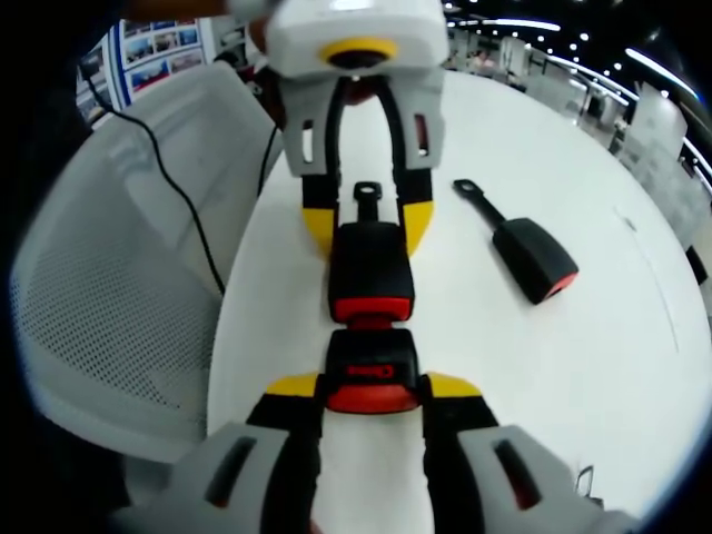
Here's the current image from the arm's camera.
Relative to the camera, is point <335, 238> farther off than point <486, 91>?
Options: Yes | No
No

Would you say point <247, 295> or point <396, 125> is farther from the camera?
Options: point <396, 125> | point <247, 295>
point <247, 295>

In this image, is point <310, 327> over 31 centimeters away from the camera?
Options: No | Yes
No

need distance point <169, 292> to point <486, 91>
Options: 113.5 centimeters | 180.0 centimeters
113.5 centimeters

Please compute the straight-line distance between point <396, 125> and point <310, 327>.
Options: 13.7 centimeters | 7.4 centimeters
13.7 centimeters

